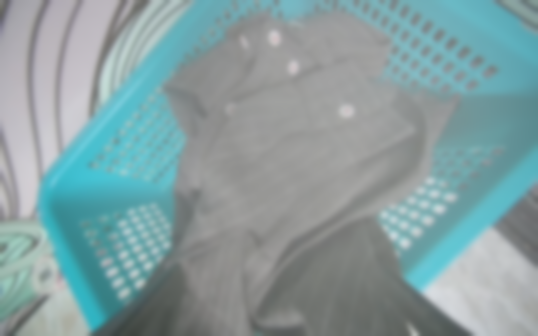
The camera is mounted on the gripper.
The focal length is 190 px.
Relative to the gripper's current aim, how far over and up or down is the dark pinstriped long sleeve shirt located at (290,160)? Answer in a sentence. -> Depth aside, aligning with the dark pinstriped long sleeve shirt located at (290,160) needs a move of 0.5 in right and 0.9 in up.
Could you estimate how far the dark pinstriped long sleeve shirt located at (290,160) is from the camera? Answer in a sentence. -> The dark pinstriped long sleeve shirt located at (290,160) lies at roughly 5.9 in from the camera.
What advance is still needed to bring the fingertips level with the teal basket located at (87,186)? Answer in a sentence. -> Along where the gripper points, the separation between its tips and the teal basket located at (87,186) is 4.1 in.
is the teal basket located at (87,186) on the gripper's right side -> No.
